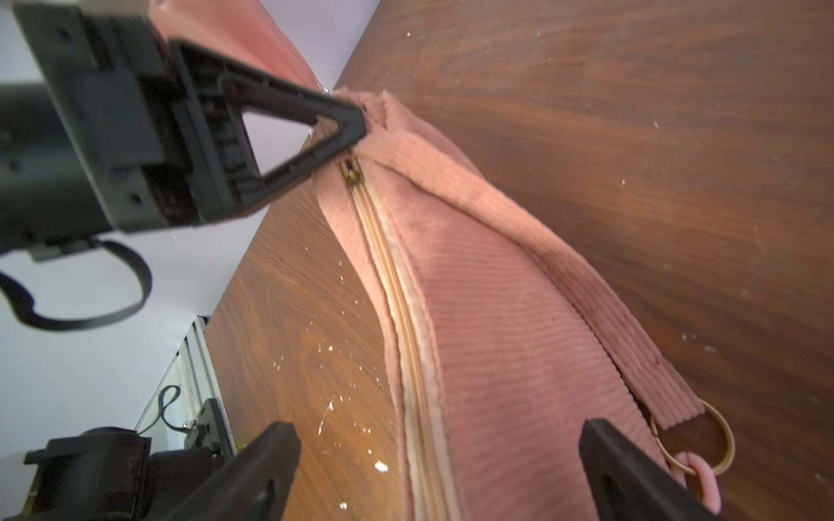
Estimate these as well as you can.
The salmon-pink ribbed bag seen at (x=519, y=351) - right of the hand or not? yes
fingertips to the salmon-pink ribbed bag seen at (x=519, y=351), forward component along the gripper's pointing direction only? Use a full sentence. The remaining forward travel before the fingers are even with the salmon-pink ribbed bag seen at (x=519, y=351) is 3.6 cm.
